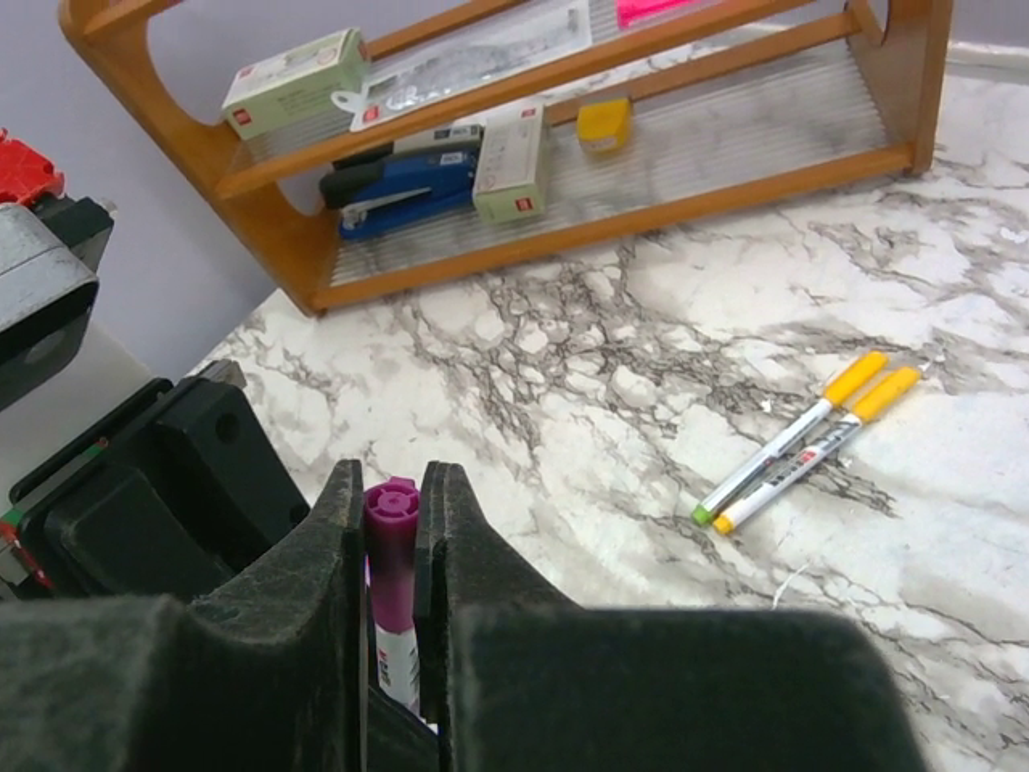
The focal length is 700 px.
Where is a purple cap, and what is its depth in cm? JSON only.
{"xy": [389, 499], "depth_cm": 13.1}
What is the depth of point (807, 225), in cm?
48.1
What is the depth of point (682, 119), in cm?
58.8
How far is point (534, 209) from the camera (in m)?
0.577
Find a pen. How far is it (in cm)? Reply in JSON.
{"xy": [869, 365], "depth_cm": 39.8}
